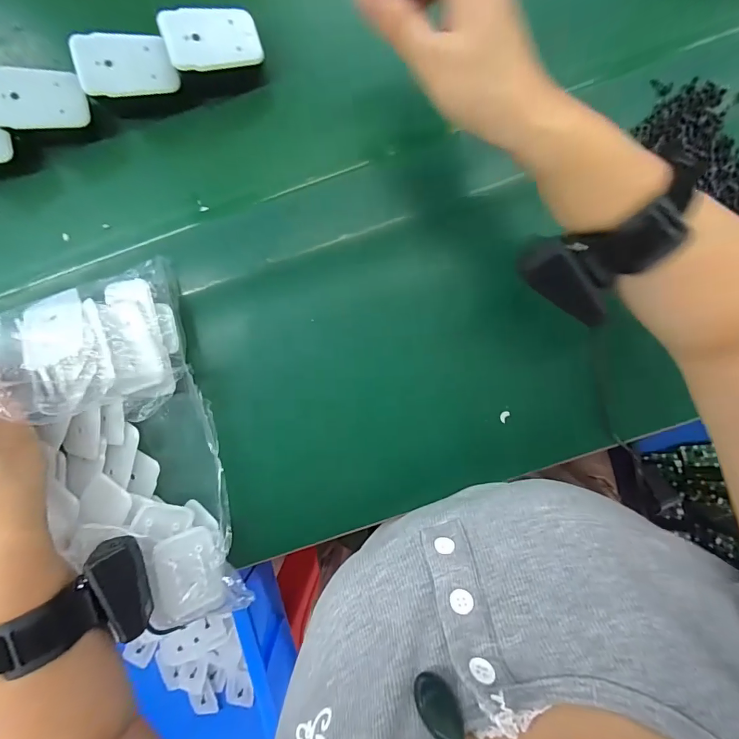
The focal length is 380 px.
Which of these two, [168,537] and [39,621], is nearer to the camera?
[39,621]

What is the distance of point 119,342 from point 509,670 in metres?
0.319

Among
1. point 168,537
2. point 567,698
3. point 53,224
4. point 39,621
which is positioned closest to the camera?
point 567,698

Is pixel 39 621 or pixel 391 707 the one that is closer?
pixel 391 707

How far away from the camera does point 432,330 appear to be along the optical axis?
0.380m

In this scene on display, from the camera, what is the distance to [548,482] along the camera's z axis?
0.241 meters

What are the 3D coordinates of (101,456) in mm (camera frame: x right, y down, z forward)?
(-226, 73, 323)

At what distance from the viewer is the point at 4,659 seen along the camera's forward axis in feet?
0.763

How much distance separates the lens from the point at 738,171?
304mm

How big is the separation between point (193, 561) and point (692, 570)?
0.329 m

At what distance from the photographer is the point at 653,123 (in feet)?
1.009

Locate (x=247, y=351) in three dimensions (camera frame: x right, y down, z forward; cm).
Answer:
(-10.6, -1.6, 33.4)

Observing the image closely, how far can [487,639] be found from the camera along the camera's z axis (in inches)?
6.95

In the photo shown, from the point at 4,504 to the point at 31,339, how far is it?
0.117 m

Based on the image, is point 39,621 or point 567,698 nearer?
point 567,698

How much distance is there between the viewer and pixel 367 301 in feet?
1.230

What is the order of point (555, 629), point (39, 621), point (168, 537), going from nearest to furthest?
1. point (555, 629)
2. point (39, 621)
3. point (168, 537)

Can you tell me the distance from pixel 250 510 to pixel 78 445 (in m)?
0.152

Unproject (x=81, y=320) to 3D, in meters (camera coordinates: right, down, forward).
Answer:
(-0.218, -0.037, 0.289)

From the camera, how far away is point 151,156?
1.103ft

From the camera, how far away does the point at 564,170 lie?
21.5 centimetres

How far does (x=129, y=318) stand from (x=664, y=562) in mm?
373

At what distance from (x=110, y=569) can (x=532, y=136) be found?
1.272ft
